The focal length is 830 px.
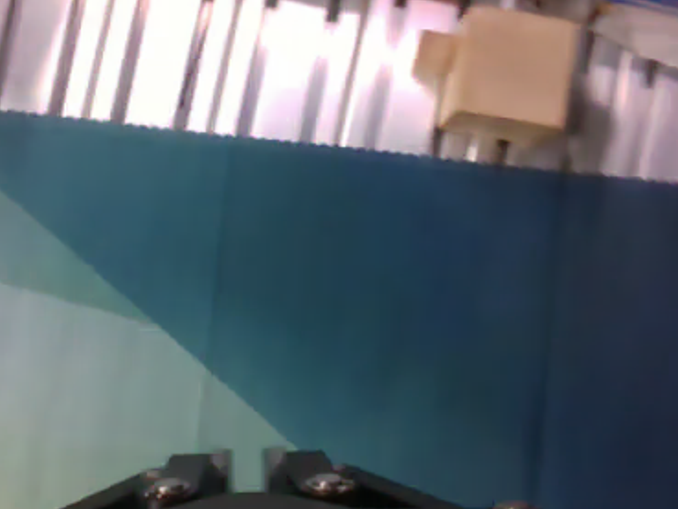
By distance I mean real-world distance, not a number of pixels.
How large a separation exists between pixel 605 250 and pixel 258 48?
0.232 metres

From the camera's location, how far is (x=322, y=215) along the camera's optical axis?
485 mm

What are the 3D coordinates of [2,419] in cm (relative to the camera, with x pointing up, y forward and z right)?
(-9.7, 47.5, -19.7)

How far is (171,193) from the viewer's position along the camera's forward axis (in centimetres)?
48.0

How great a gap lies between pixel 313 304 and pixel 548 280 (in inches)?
5.35

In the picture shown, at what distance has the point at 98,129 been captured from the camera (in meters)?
0.478

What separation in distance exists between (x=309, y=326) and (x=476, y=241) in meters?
0.109

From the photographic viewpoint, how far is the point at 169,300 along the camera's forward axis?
480mm

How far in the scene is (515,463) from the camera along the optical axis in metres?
0.492

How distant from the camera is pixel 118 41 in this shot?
479 mm

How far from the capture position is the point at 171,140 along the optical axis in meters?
0.480

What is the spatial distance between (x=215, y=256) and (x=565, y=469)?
0.769ft

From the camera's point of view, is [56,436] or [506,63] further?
[56,436]

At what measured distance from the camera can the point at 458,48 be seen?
462 millimetres

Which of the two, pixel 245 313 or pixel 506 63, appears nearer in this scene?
pixel 506 63

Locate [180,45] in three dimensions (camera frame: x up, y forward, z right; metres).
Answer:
(0.124, 0.481, -0.093)

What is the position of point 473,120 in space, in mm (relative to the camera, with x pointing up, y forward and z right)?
(73, 456, 72)

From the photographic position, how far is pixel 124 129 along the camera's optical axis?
0.478m

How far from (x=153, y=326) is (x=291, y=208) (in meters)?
0.106

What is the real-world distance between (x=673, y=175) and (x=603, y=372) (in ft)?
0.393
